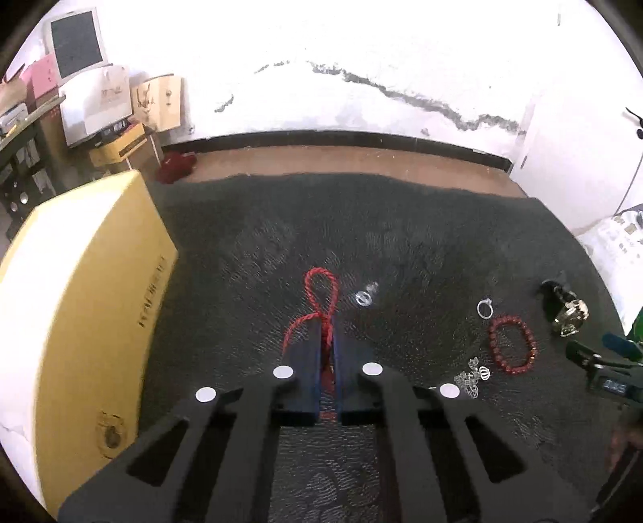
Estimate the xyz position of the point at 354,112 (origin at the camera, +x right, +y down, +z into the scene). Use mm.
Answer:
(185, -857, 1239)

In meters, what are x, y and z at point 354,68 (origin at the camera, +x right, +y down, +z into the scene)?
(0.173, -1.042, 1.033)

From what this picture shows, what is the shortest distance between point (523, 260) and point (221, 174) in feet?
4.340

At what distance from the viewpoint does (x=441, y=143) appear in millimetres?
1335

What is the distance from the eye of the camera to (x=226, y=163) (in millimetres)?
1266

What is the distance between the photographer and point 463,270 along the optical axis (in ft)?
0.762

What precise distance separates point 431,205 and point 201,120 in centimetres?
149.6

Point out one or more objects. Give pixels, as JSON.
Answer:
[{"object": "red cord necklace", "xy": [320, 294]}, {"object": "yellow box", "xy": [80, 314]}]

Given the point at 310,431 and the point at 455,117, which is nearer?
the point at 310,431

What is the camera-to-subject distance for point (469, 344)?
180 mm

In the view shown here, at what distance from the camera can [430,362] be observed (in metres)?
0.172

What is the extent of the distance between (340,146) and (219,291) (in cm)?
140.5

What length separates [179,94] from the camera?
1000 mm

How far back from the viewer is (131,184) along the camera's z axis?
141 millimetres

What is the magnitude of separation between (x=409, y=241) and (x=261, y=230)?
16.2cm

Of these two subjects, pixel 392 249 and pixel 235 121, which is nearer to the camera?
pixel 392 249

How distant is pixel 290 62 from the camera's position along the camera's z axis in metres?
0.997
